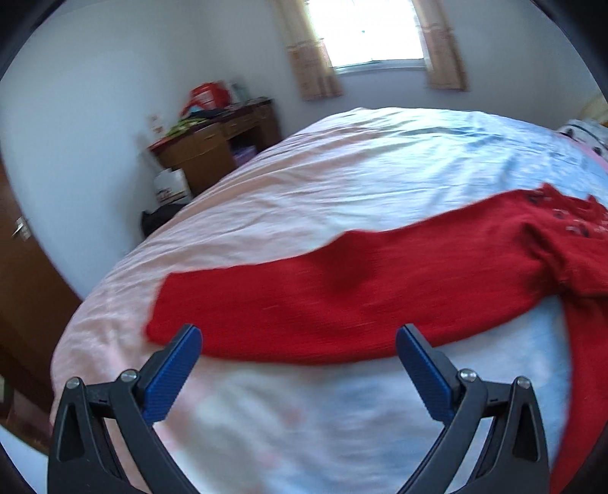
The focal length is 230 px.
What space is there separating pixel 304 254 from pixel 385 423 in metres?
0.163

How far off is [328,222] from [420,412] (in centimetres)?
21.5

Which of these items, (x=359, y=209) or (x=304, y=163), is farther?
(x=304, y=163)

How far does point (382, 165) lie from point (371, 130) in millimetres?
294

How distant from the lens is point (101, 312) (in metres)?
0.237

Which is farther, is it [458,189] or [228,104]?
[228,104]

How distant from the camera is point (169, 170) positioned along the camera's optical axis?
1504 mm

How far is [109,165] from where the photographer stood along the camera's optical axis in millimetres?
1211

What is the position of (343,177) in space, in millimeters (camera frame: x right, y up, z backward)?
(76, 130, -353)

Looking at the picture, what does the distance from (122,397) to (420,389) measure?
0.110 m

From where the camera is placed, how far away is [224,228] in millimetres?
308

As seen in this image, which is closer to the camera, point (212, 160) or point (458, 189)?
point (458, 189)

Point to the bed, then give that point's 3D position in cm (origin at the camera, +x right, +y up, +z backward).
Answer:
[342,182], at (7.1, 11.6, -33.9)

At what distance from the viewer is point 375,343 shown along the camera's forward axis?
0.454ft

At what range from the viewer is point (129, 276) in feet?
0.933

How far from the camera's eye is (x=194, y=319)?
7.35 inches

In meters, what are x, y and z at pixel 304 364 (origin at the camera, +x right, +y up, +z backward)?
(0.005, -0.071, -0.143)

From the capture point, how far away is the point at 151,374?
0.064m
